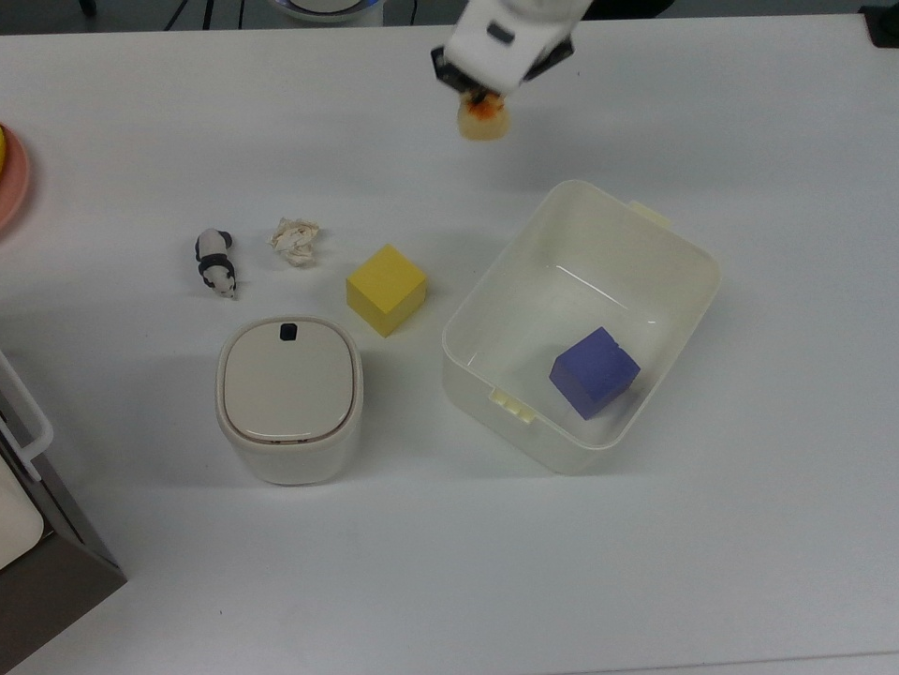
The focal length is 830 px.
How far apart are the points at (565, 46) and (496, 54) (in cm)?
16.2
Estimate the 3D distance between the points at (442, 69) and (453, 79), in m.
0.022
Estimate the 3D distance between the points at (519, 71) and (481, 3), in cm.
5.6
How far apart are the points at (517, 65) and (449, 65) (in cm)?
13.8
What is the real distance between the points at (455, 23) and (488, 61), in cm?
3.7
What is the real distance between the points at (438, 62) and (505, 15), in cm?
13.2
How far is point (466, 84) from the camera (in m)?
0.770
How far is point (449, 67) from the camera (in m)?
0.735
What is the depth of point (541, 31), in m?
0.609
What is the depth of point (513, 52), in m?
0.612
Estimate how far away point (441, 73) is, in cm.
73.3
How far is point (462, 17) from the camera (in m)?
0.613
